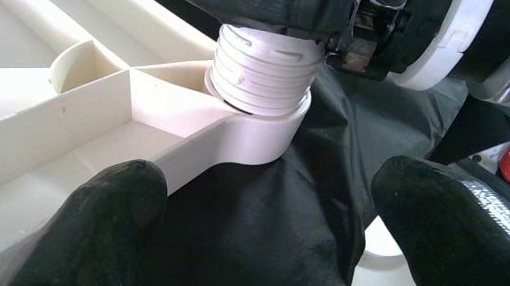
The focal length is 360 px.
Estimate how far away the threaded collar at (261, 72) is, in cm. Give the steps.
Physical span ≈ 4.8 cm
Endpoints: (212, 63), (311, 83)
Span in pixels = √((311 − 212)² + (83 − 63)²) = 101 px
Depth = focal length × physical span / span in pixels = 360 × 4.8 / 101 = 17.1 cm
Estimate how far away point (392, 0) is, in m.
0.105
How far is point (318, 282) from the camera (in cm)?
18.3
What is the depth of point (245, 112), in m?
0.177
